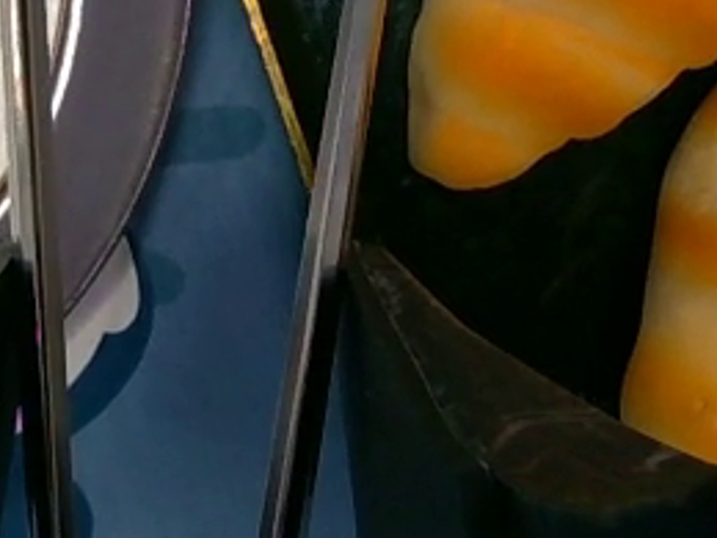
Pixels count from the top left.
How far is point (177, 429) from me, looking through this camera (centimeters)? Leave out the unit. 23.6
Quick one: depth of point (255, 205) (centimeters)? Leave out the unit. 22.4
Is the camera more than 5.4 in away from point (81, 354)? Yes.
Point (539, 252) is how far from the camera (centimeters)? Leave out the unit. 24.2
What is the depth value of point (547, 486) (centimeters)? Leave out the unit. 7.1
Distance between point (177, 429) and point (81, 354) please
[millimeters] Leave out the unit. 27
